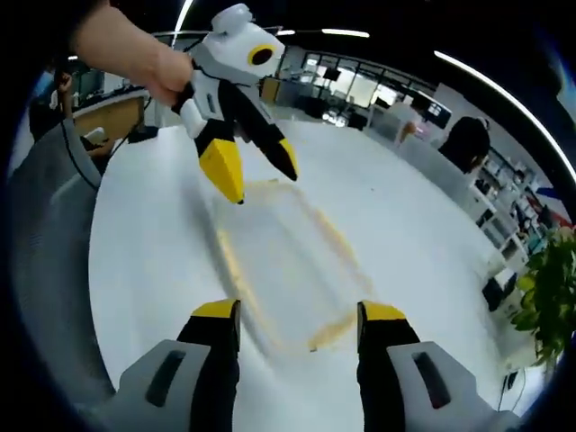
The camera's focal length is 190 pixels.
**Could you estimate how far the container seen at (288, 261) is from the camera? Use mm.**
approx. 239 mm

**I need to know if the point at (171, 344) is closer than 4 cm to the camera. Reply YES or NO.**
NO

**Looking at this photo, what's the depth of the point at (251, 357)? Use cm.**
approx. 14.3 cm

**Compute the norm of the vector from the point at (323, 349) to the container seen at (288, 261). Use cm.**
approx. 11.8 cm

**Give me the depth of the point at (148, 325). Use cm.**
approx. 12.7 cm

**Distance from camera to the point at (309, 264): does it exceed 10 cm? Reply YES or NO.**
YES

